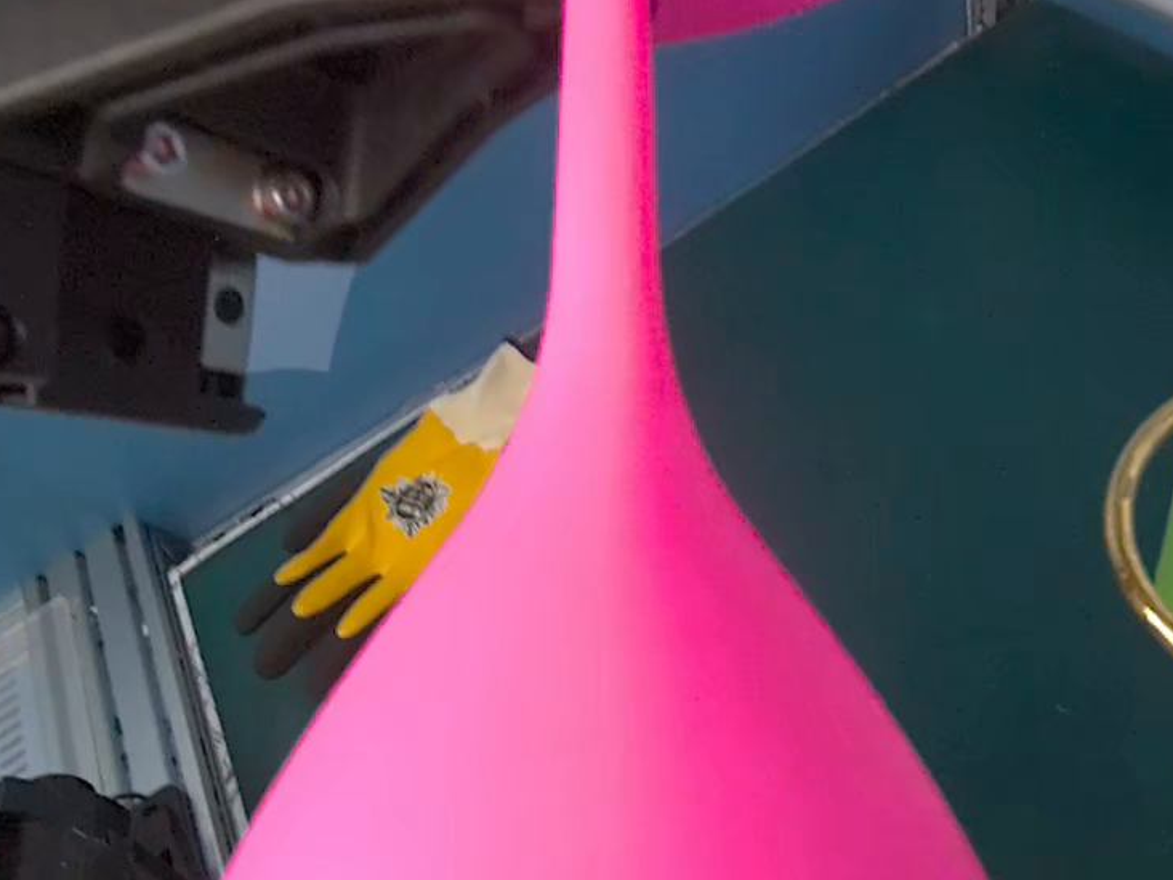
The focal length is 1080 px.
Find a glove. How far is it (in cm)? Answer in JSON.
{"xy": [364, 536], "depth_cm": 65.5}
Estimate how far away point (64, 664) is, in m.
0.719
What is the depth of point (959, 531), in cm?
56.4
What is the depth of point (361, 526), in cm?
66.1
